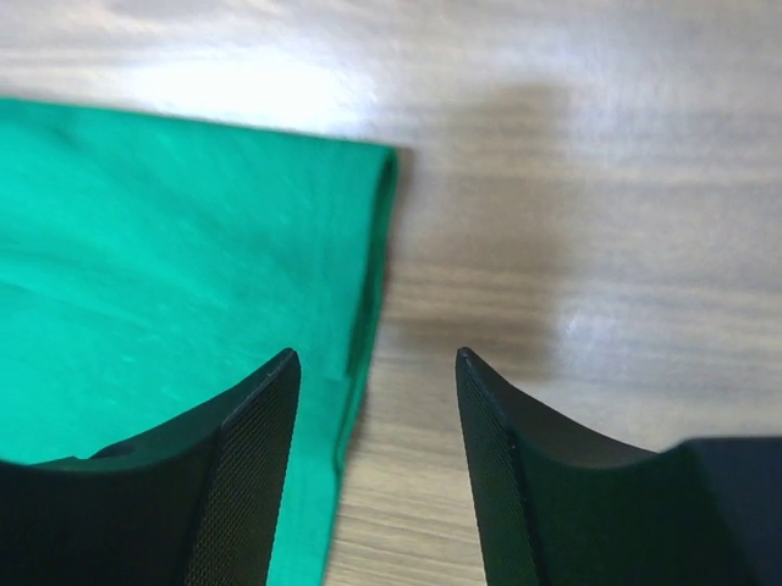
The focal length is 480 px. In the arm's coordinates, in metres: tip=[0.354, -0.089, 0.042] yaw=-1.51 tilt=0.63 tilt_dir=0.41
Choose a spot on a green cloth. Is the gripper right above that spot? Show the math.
Green cloth: pixel (175, 250)
Going straight down, the gripper lands at: (396, 326)
Error right in the image ≈ -0.087 m
Error up in the image ≈ 0.025 m
Image right, in the arm's axes = (cos(yaw), sin(yaw)) = (cos(-1.51), sin(-1.51)) = (0.061, -0.998)
Image up, in the arm's axes = (-sin(yaw), cos(yaw)) = (0.998, 0.061)
Move = error right × image right + error up × image up = -0.087 × (0.061, -0.998) + 0.025 × (0.998, 0.061) = (0.020, 0.088) m
Goal = tip + move = (0.354, -0.089) + (0.020, 0.088) = (0.374, -0.001) m
Length of the move = √(0.020² + 0.088²) = 0.090 m
Lined up (within 0.02 m)? 0.090 ≥ 0.02, so no
